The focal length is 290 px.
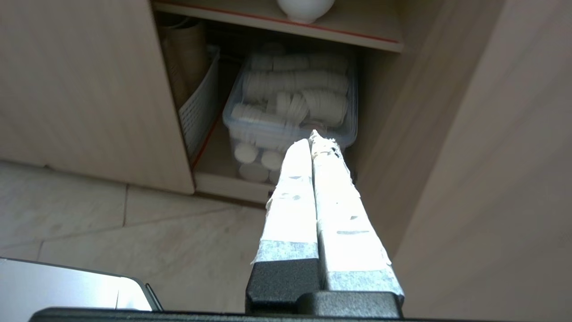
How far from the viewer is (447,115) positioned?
343mm

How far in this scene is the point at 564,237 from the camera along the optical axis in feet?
0.640

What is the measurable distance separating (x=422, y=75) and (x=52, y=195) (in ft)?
3.174

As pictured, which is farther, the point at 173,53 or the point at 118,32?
the point at 173,53

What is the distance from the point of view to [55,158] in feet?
2.499

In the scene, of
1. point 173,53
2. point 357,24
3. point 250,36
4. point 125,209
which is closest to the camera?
point 357,24

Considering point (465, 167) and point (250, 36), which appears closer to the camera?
point (465, 167)

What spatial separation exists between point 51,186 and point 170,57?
0.552 m

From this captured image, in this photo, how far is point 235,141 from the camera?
702mm

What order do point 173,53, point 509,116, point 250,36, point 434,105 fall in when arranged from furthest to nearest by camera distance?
point 250,36, point 173,53, point 434,105, point 509,116

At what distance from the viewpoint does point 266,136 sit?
2.131ft

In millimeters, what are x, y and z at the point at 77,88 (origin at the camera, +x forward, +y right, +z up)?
(552, -411, 147)

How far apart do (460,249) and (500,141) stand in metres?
0.118

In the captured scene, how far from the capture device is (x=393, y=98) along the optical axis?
1.719 ft

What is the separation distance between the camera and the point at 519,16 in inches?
9.99

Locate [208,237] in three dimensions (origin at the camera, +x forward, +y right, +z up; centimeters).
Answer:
(77.6, -21.4, -20.0)

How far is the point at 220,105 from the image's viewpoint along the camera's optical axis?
952 mm

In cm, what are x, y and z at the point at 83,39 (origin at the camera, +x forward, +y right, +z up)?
(46.5, -33.6, 20.5)

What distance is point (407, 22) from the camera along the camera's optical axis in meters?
0.503

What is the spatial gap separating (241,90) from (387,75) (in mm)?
350

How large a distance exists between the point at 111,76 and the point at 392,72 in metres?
0.524

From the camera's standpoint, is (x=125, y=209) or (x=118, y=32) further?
(x=125, y=209)

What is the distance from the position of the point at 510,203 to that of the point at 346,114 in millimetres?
520
